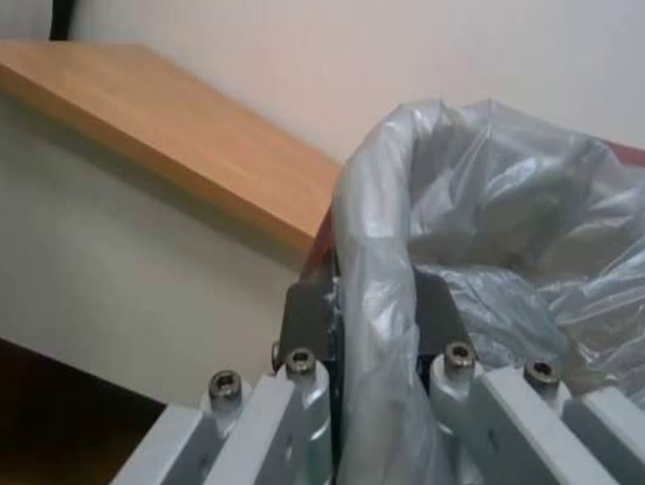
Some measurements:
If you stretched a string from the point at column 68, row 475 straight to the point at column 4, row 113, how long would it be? 374 mm
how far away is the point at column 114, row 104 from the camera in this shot 313 mm
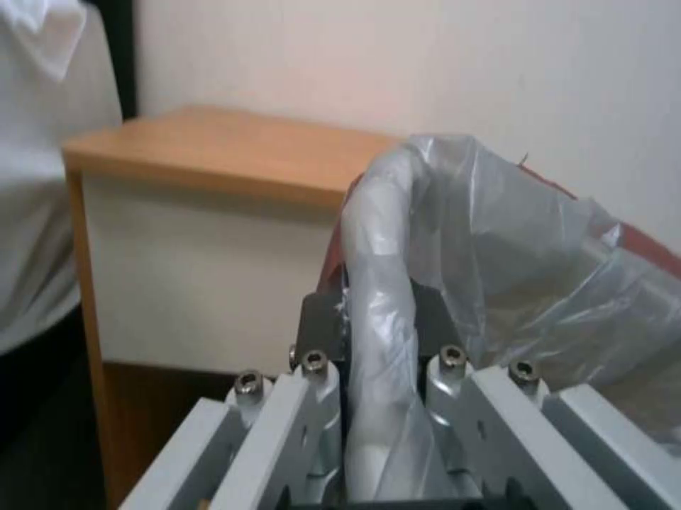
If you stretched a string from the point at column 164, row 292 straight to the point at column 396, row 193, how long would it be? 282 mm
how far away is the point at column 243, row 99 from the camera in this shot 588 mm
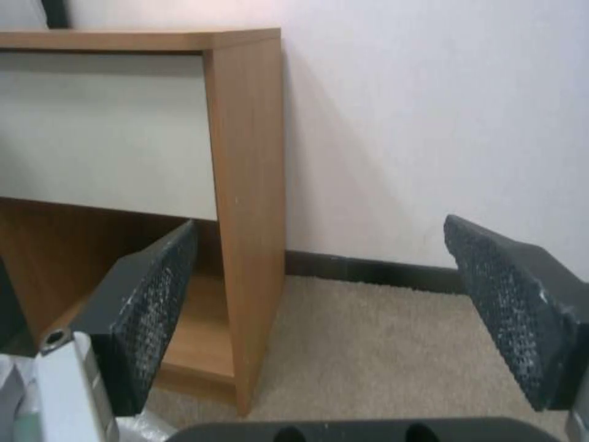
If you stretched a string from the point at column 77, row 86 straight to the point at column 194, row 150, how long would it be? 154 mm
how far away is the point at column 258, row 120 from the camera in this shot 479 mm
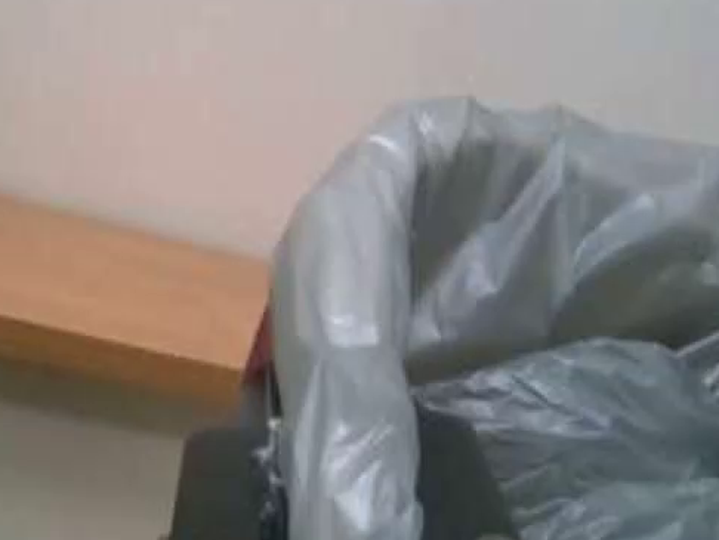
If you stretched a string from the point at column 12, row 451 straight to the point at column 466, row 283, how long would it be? 224 mm
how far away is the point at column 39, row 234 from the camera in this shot 458 mm
